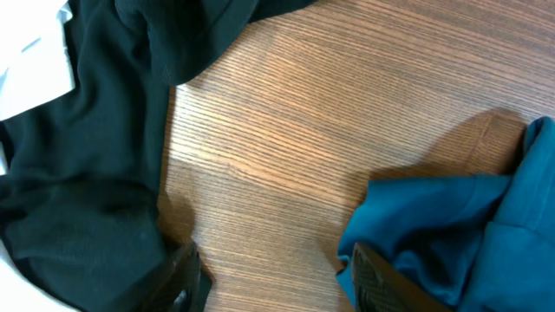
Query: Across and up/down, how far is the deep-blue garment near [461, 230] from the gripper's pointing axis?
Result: Right: 5.1 inches, down: 2.4 inches.
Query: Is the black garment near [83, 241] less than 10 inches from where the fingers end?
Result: Yes.
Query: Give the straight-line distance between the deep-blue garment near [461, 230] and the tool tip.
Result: About 6.5 inches.
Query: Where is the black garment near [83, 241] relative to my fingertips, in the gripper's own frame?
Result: Left: 4.1 inches, down: 1.4 inches, forward: 1.8 inches.
